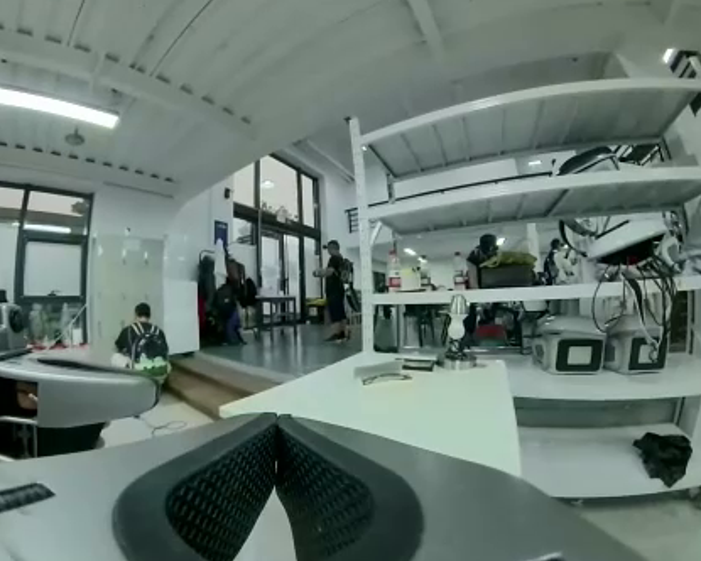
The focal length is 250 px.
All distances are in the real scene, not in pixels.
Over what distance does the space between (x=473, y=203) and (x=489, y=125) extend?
45.0 cm

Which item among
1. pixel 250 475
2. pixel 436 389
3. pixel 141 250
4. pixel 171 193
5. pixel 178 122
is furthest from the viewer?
pixel 171 193

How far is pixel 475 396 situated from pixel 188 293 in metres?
3.396

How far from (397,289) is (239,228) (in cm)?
404.2

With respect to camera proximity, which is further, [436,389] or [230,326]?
[230,326]

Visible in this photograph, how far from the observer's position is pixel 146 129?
1.893m

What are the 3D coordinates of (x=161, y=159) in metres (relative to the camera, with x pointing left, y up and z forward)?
(2.337, 1.617, 2.500)

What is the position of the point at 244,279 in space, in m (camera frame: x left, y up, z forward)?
(1.764, 0.019, 3.996)

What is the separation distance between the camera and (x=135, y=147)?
2.110 m

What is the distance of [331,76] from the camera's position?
183.6 centimetres

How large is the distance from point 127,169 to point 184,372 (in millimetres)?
2911

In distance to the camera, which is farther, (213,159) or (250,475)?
(213,159)

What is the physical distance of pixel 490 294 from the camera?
100.8 cm

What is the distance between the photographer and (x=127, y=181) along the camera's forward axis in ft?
8.136

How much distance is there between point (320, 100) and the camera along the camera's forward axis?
206.3 cm

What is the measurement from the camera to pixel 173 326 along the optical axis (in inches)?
106.63

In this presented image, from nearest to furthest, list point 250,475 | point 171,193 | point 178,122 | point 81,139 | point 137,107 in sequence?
point 250,475 → point 81,139 → point 137,107 → point 178,122 → point 171,193

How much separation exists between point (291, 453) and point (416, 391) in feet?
2.161

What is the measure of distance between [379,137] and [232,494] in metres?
1.433

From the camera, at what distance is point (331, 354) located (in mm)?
3071

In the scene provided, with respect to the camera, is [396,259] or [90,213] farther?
[90,213]

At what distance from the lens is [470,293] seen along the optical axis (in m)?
1.041

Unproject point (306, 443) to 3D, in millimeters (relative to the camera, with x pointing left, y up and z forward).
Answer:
(13, -57, 79)
